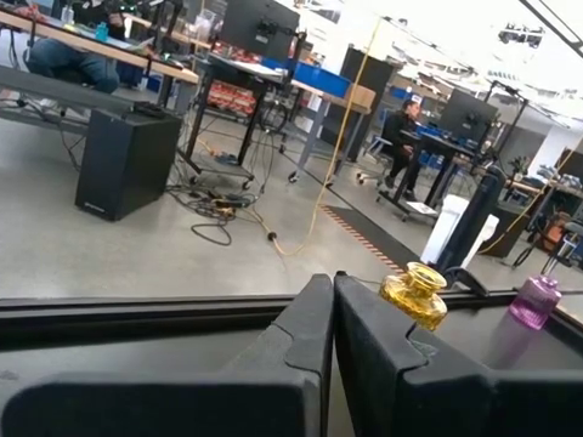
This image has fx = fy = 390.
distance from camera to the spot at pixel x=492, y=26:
488 cm
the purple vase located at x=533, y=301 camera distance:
65 cm
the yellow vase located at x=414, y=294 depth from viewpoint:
41 cm
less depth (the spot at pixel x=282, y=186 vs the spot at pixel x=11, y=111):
the spot at pixel x=11, y=111
